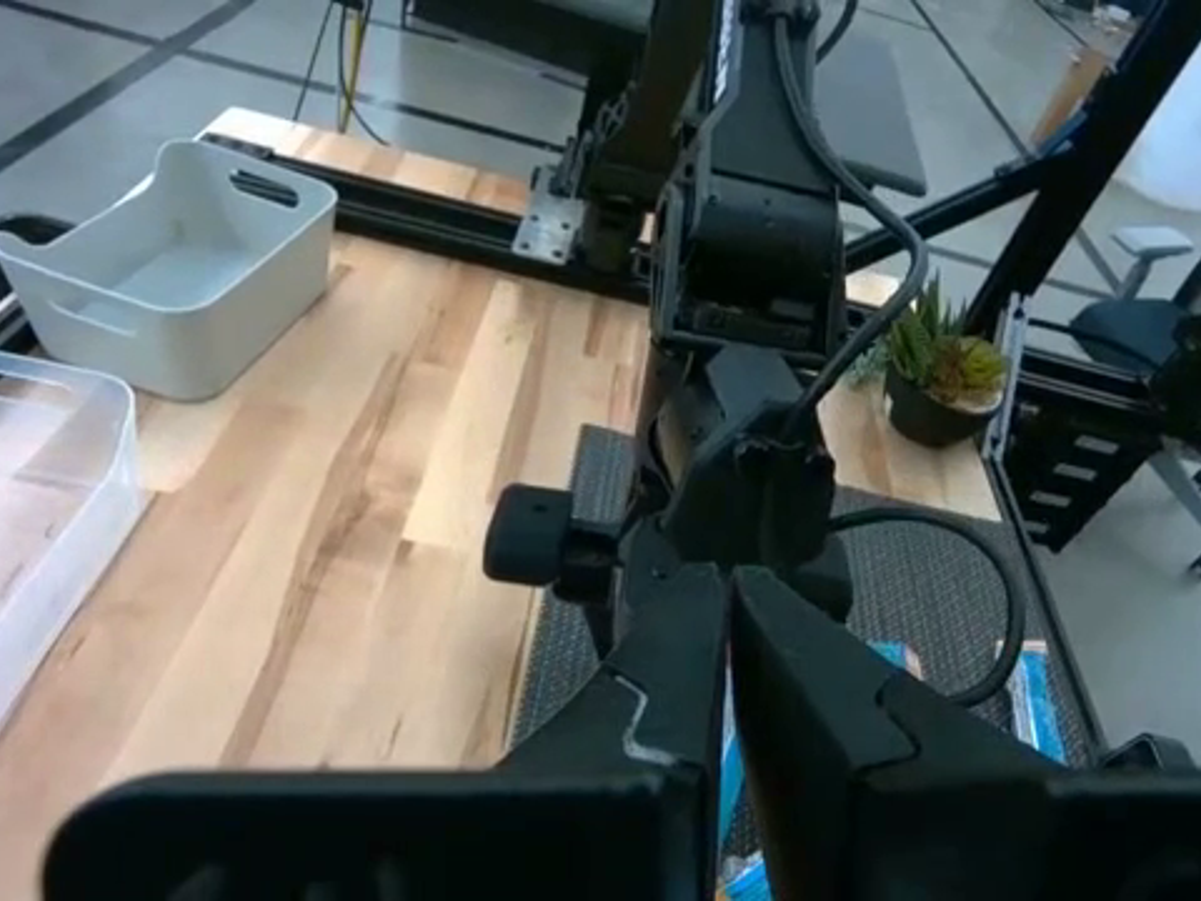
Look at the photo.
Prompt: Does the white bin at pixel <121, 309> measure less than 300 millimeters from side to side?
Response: yes

